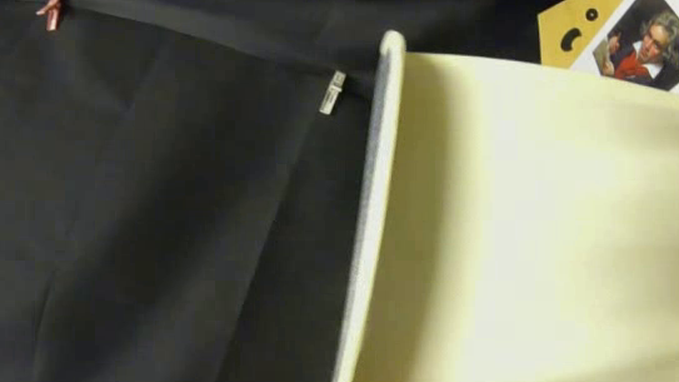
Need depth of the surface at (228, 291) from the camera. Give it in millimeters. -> 762 mm.
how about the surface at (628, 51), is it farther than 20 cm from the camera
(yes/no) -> yes
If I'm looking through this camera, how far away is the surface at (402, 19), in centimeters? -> Maybe 76.6 cm.
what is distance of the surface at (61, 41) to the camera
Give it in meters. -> I'd estimate 0.816 m.
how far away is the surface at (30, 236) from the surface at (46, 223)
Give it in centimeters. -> ~5.1 cm
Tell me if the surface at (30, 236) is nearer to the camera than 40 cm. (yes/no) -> no
